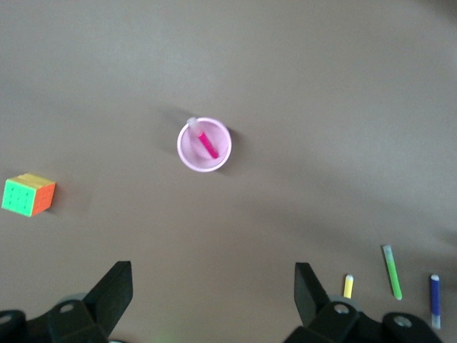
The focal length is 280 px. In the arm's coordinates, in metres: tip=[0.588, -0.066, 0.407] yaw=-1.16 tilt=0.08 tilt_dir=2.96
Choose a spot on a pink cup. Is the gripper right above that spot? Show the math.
Pink cup: pixel (193, 153)
Where the gripper would land: (234, 175)
Gap right in the image ≈ -0.076 m
Gap up in the image ≈ 0.048 m
Image right, in the arm's axes = (cos(yaw), sin(yaw)) = (cos(-1.16), sin(-1.16)) = (0.399, -0.917)
Image up, in the arm's axes = (-sin(yaw), cos(yaw)) = (0.917, 0.399)
Move = gap right · image right + gap up · image up = -0.076 · (0.399, -0.917) + 0.048 · (0.917, 0.399) = (0.014, 0.089) m
New position = tip + move = (0.588, -0.066) + (0.014, 0.089) = (0.602, 0.023) m
Distance to move = √(0.014² + 0.089²) = 0.090 m
Lined up (within 0.02 m)? 0.090 ≥ 0.02, so no
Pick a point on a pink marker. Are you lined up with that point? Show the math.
Pink marker: pixel (194, 125)
Where the gripper would land: (234, 175)
Gap right in the image ≈ -0.058 m
Gap up in the image ≈ 0.098 m
Image right, in the arm's axes = (cos(yaw), sin(yaw)) = (cos(-1.16), sin(-1.16)) = (0.399, -0.917)
Image up, in the arm's axes = (-sin(yaw), cos(yaw)) = (0.917, 0.399)
Move = gap right · image right + gap up · image up = -0.058 · (0.399, -0.917) + 0.098 · (0.917, 0.399) = (0.067, 0.092) m
New position = tip + move = (0.588, -0.066) + (0.067, 0.092) = (0.655, 0.026) m
Distance to move = √(0.067² + 0.092²) = 0.114 m
Lined up (within 0.02 m)? 0.114 ≥ 0.02, so no
